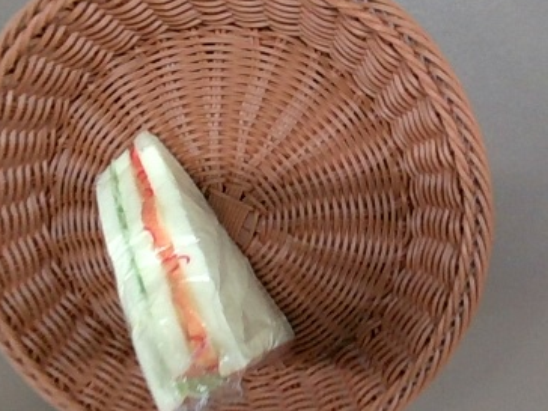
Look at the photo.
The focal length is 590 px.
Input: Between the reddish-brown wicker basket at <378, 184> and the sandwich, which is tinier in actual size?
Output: the sandwich
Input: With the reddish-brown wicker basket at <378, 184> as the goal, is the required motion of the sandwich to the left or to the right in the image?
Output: right
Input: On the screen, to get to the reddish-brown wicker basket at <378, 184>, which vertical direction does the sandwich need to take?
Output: up
